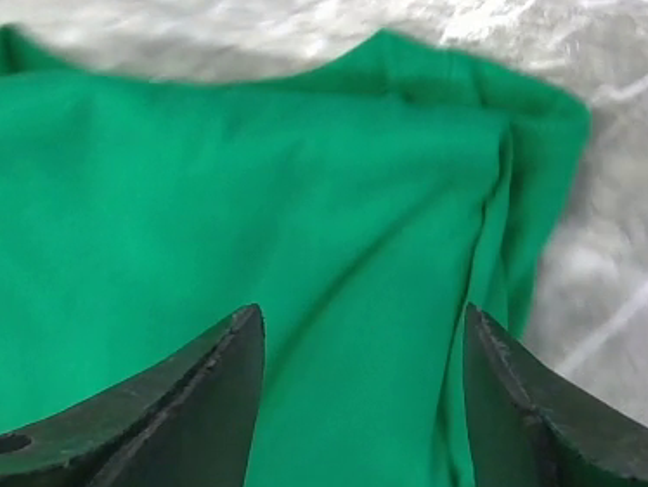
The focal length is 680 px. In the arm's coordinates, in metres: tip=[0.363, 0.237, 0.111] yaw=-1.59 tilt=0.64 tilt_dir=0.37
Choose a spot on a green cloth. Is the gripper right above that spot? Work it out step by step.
Green cloth: pixel (373, 191)
Spot straight below the gripper: (440, 226)
Error right in the picture ≈ -0.022 m
Error up in the picture ≈ 0.011 m
Picture right, in the arm's axes = (cos(yaw), sin(yaw)) = (cos(-1.59), sin(-1.59)) = (-0.019, -1.000)
Picture up, in the arm's axes = (-sin(yaw), cos(yaw)) = (1.000, -0.019)
Move = error right * picture right + error up * picture up = -0.022 * (-0.019, -1.000) + 0.011 * (1.000, -0.019) = (0.011, 0.022) m
Target = tip + move = (0.363, 0.237) + (0.011, 0.022) = (0.374, 0.259) m
Distance to move = sqrt(0.011^2 + 0.022^2) = 0.025 m
Lined up (within 0.02 m)? 0.025 >= 0.02, so no
